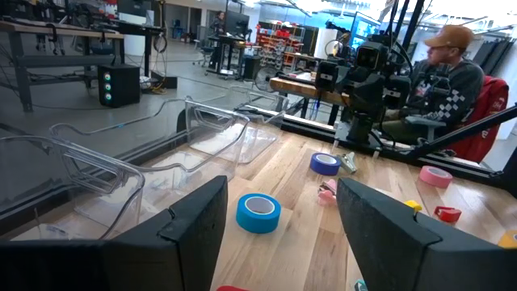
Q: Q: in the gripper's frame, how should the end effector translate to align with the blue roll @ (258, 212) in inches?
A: left 0.5, then down 6.1
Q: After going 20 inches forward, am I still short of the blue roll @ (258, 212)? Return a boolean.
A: False
